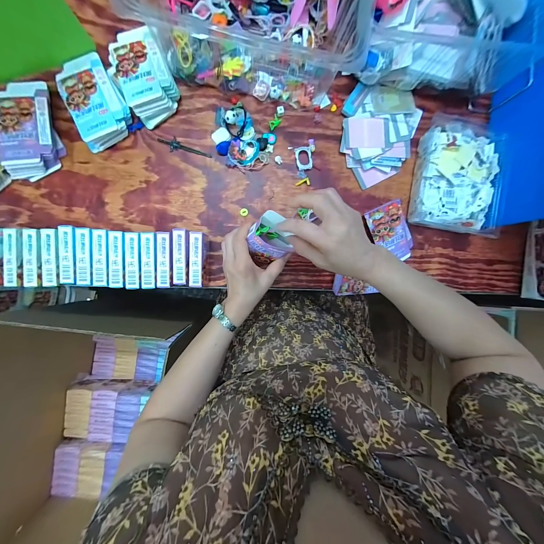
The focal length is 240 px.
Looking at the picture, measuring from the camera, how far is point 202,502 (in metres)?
0.181

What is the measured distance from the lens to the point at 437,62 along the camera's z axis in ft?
1.416

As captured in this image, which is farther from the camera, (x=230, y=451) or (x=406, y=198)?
(x=406, y=198)

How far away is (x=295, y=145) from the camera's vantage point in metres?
0.474

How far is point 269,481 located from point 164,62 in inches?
23.93

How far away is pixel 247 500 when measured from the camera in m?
0.173

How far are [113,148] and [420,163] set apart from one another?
599 millimetres

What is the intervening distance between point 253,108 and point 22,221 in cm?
48.1

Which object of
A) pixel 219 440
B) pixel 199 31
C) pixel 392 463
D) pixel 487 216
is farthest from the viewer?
pixel 487 216

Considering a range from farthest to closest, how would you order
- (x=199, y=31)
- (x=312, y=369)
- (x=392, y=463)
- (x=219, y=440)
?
(x=199, y=31) → (x=312, y=369) → (x=219, y=440) → (x=392, y=463)

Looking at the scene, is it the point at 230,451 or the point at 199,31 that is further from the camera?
the point at 199,31

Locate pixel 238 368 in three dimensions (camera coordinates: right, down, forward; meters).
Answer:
(-0.056, 0.162, 0.395)

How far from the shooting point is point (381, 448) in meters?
0.197

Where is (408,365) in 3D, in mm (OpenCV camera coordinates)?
(446, 306, 776)

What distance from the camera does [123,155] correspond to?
1.470 ft

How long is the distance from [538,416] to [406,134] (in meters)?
0.494

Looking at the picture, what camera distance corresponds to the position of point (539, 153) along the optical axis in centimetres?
46.4

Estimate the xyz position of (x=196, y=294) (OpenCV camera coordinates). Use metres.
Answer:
(-0.342, 0.101, 1.074)

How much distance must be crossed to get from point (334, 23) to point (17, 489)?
117.8 cm

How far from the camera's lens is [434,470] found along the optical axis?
6.99 inches

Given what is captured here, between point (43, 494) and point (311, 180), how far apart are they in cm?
103.6

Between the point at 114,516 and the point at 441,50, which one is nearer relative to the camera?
the point at 114,516

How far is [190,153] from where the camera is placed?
0.457 metres
